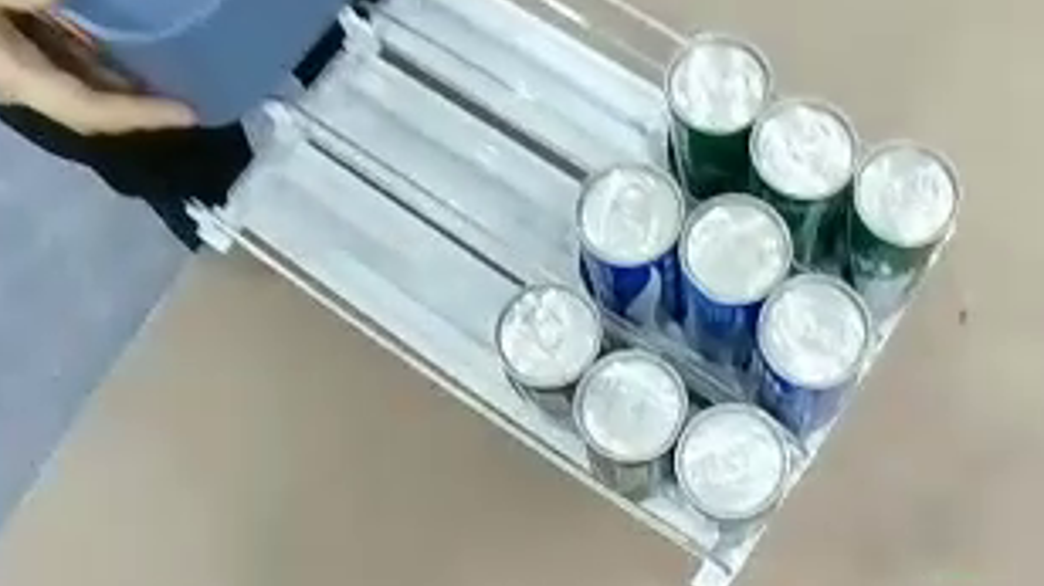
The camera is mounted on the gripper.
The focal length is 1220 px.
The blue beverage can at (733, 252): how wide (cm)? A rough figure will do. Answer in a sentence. The span of the blue beverage can at (733, 252) from edge to edge is 4 centimetres.
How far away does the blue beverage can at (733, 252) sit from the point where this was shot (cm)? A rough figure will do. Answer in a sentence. Measured from the camera, the blue beverage can at (733, 252) is 56 centimetres away.
